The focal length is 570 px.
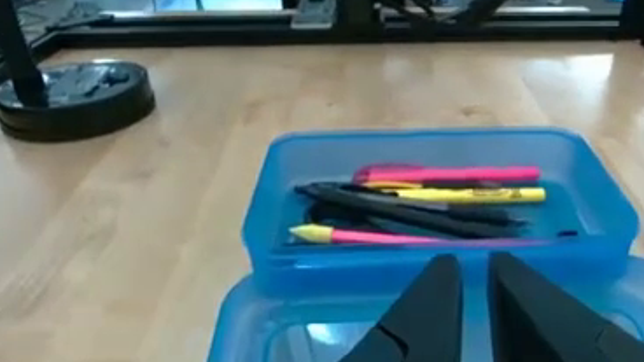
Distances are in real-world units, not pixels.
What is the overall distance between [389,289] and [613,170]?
0.735ft

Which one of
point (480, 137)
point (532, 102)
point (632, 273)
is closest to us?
point (632, 273)

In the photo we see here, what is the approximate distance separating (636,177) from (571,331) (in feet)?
1.242

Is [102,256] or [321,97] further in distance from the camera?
[321,97]

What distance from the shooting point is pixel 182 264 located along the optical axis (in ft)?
1.160

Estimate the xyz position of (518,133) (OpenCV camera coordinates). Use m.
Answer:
(0.140, -0.034, 0.386)

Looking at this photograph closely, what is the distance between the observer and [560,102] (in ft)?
1.693

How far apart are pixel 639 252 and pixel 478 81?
29.7cm

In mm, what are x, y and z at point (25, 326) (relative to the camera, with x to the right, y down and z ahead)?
(-151, 75, 321)

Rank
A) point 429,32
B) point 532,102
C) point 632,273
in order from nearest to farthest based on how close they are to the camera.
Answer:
point 632,273 < point 532,102 < point 429,32

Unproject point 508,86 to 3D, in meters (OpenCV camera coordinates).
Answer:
(0.191, -0.097, 0.559)

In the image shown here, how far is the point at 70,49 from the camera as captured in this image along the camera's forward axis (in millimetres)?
729

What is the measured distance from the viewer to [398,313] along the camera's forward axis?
3.09 inches

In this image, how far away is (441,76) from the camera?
59.3 centimetres

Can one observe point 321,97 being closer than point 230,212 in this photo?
No

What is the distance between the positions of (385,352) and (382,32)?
66.6 cm

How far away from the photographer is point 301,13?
2.462 ft

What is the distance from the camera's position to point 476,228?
344mm

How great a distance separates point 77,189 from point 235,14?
1.329 feet

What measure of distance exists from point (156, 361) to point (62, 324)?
6.3 centimetres

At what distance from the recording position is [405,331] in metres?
0.073

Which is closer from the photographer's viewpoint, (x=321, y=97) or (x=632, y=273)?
(x=632, y=273)

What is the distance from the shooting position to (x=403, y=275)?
0.287m
